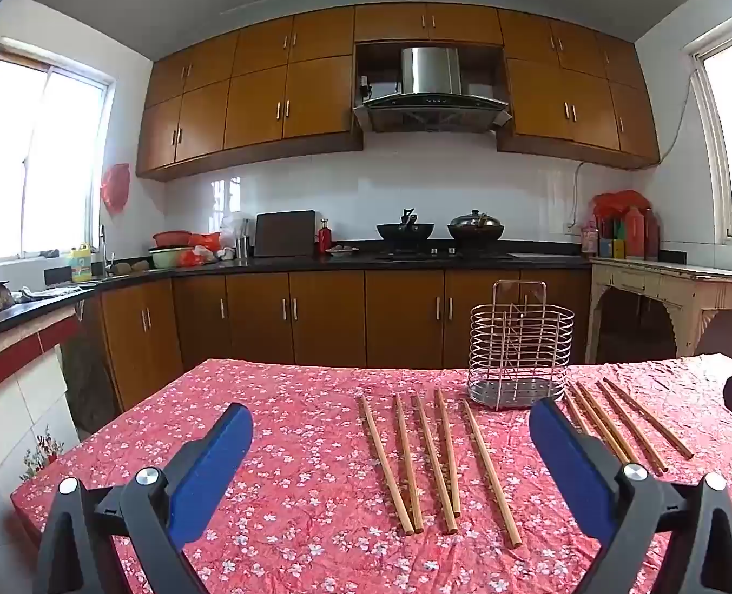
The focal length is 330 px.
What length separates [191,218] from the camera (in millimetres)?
2259

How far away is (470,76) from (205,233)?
7.213 ft

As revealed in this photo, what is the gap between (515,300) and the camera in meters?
1.50

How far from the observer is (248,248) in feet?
7.06

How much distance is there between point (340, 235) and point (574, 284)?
56.30 inches

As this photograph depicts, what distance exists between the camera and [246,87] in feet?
5.55

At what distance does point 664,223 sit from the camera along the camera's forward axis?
148.1 cm

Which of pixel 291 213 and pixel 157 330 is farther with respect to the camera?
pixel 291 213

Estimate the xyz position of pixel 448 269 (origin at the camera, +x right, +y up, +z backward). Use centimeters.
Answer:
(38.3, 12.8, -151.9)

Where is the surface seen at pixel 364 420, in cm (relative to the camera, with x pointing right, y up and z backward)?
(-0.4, -15.7, -40.5)

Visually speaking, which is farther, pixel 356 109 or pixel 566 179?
pixel 566 179

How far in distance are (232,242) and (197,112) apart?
95.1 centimetres

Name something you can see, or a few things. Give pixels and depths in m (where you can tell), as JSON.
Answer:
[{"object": "window", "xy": [31, 162]}, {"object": "black countertop", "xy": [285, 265], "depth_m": 1.623}, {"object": "steel range hood", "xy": [431, 92], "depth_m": 1.620}]

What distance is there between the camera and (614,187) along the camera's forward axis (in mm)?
1815

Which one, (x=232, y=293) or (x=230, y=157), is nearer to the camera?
(x=232, y=293)

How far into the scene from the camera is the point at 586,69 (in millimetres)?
1392

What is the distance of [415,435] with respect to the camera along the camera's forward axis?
0.36m

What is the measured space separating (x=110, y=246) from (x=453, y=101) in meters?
2.26
